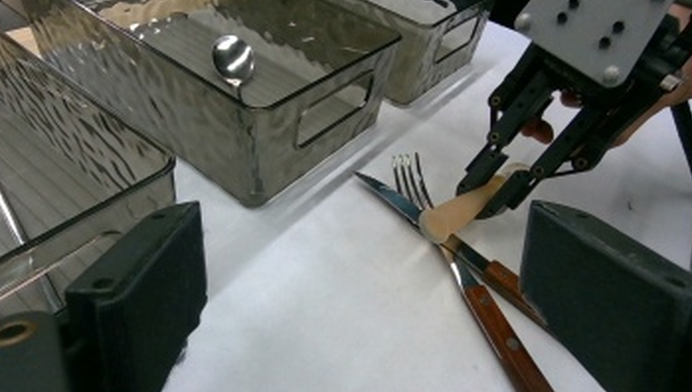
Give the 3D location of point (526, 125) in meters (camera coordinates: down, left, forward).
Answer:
(-0.046, -0.118, 0.284)

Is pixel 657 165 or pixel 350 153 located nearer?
pixel 350 153

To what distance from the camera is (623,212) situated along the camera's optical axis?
0.33 metres

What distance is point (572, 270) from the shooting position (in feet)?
0.26

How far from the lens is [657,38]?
0.20 m

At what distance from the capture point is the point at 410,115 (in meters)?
0.38

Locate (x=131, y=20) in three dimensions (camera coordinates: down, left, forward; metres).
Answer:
(-0.171, 0.209, 0.407)

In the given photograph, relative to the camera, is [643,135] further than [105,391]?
Yes

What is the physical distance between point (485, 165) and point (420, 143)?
89mm

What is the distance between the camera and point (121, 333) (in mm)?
63

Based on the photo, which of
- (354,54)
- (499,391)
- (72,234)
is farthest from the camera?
(354,54)

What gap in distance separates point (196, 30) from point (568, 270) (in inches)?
17.08

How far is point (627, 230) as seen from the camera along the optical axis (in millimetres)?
319

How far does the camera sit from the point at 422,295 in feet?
0.81

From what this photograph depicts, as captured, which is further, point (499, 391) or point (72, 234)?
point (499, 391)

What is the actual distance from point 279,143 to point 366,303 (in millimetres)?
104

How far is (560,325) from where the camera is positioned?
3.29 inches

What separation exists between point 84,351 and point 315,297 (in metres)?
0.18

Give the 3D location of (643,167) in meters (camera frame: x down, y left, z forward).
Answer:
(-0.025, -0.261, 0.383)

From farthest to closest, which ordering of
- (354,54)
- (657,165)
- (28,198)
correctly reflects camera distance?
1. (657,165)
2. (354,54)
3. (28,198)

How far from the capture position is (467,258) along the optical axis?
0.865 ft

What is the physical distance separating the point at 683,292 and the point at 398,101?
338 millimetres

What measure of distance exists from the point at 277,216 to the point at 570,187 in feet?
0.77
